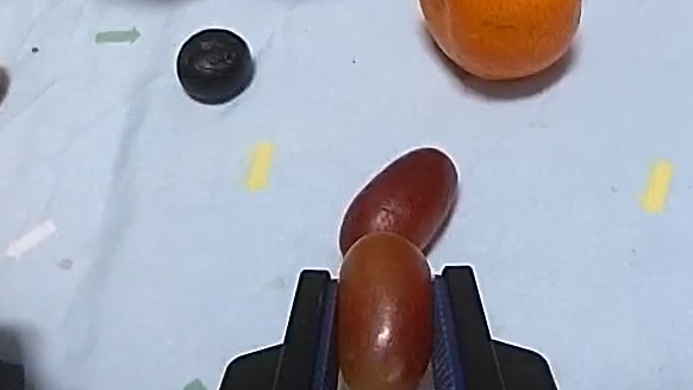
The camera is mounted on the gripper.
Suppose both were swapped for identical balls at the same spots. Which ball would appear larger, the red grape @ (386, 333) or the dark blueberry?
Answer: the red grape
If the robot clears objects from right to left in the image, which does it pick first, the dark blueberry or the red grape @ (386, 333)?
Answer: the red grape
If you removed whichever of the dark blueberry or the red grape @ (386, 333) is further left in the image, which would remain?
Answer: the red grape
